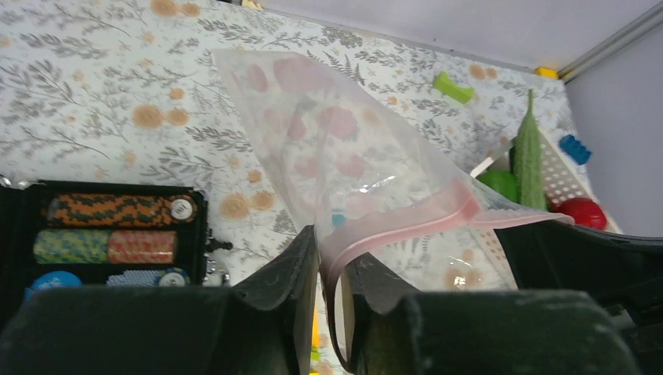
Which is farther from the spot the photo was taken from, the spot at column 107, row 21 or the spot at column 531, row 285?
That would be the spot at column 107, row 21.
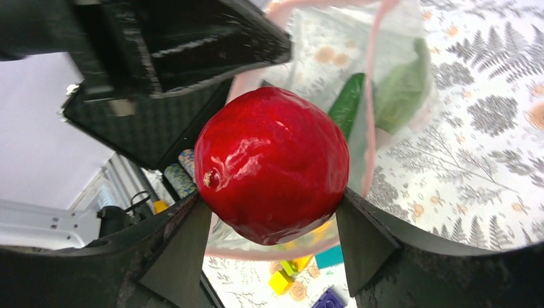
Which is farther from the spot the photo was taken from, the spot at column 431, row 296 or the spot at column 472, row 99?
That would be the spot at column 472, row 99.
